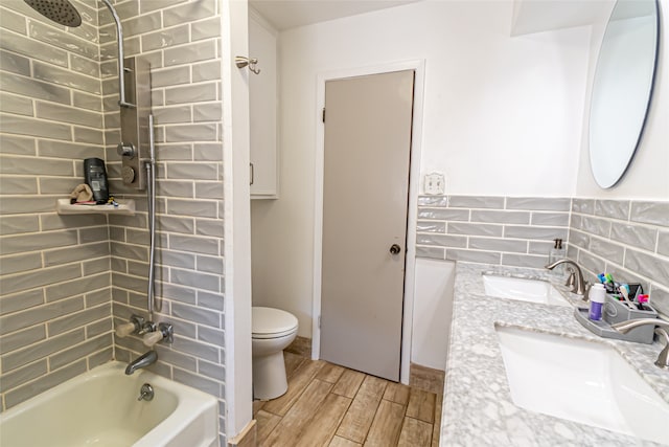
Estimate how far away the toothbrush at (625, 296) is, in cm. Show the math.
Opposite edges: (622, 284), (632, 309)
Actual size across the line of sight: about 7.8 cm
Apparent size = sqrt((632 - 622)^2 + (309 - 284)^2) = 27 px
Focal length: about 300 px
Distance from the camera = focal length * actual size / apparent size = 300 * 7.8 / 27 = 86.7 cm
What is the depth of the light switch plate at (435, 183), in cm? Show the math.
Opposite edges: (434, 171), (434, 195)
Actual size across the line of sight: about 14.1 cm
Apparent size = 195 - 171 = 24 px
Distance from the camera = focal length * actual size / apparent size = 300 * 14.1 / 24 = 176.2 cm
